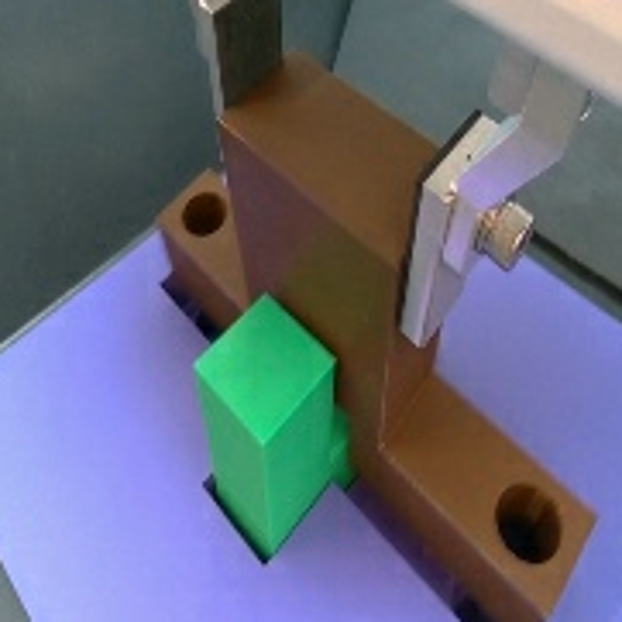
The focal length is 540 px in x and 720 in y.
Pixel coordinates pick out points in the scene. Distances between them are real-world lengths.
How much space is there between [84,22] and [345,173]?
221mm

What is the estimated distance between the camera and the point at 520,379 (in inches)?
8.79

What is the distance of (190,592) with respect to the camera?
0.177 m

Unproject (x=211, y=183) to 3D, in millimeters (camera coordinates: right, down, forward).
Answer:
(-44, -42, 236)

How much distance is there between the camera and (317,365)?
157 mm

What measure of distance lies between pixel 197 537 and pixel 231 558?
1.4 cm

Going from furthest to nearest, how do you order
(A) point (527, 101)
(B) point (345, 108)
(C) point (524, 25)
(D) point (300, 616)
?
1. (D) point (300, 616)
2. (B) point (345, 108)
3. (A) point (527, 101)
4. (C) point (524, 25)

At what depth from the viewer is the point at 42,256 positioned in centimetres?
30.2

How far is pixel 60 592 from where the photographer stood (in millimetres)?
175

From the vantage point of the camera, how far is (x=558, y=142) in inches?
3.71

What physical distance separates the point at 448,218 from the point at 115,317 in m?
0.173

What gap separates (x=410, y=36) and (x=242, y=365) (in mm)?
294

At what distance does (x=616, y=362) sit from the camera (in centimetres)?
22.8

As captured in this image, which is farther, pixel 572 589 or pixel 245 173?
pixel 572 589

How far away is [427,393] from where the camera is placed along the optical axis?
0.615 ft

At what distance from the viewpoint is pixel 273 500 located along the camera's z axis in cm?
16.5

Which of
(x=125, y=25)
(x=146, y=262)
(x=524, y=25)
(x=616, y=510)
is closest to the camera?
(x=524, y=25)

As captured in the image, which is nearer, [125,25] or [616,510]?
[616,510]

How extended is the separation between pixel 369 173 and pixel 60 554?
0.143 metres

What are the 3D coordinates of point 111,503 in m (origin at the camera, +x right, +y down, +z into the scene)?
(-0.073, 0.053, 0.192)

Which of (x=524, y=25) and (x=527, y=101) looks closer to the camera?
(x=524, y=25)

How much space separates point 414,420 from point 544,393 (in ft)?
0.233

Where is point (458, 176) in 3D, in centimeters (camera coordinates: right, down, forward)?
(2.9, -2.0, 10.8)
